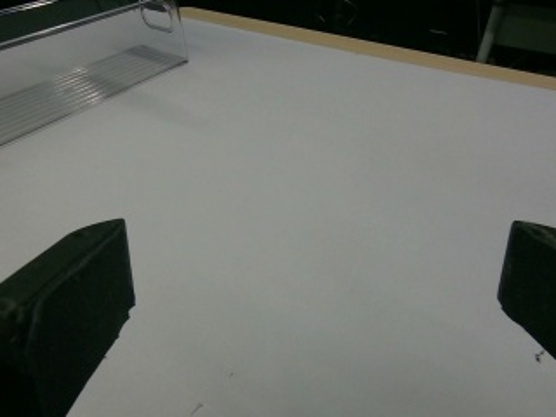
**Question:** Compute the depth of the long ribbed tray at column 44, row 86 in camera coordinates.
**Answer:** Roughly 396 millimeters.

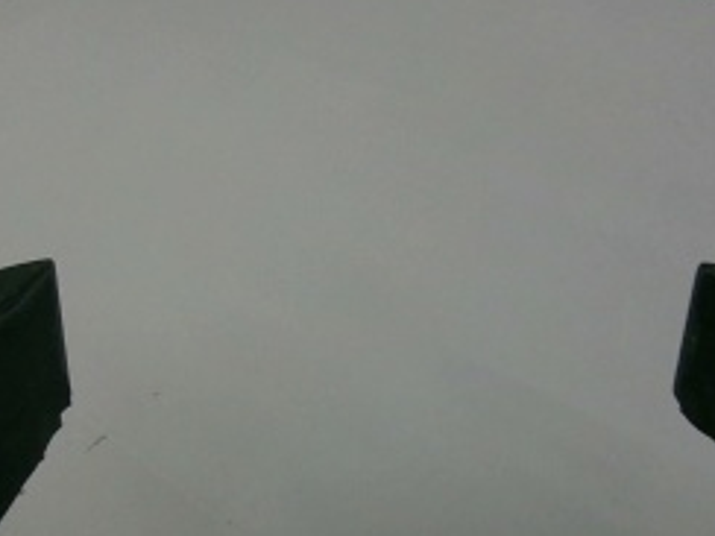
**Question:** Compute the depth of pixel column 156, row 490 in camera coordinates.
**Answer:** Roughly 155 millimeters.

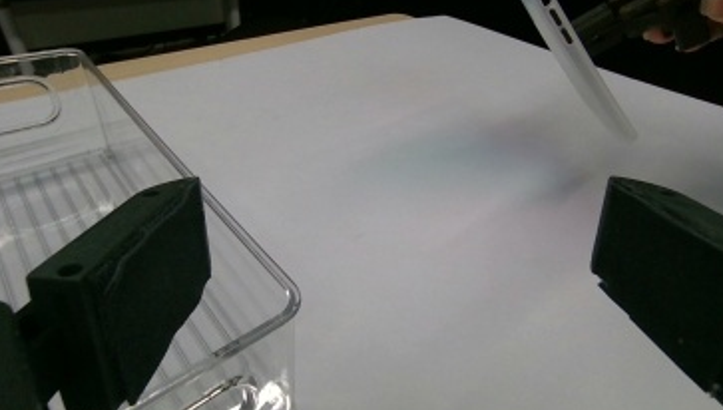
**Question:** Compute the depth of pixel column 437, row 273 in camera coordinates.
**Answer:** Roughly 250 millimeters.

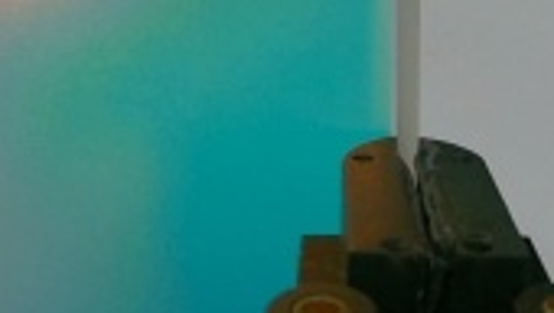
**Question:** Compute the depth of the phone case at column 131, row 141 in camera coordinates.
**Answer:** Roughly 137 millimeters.

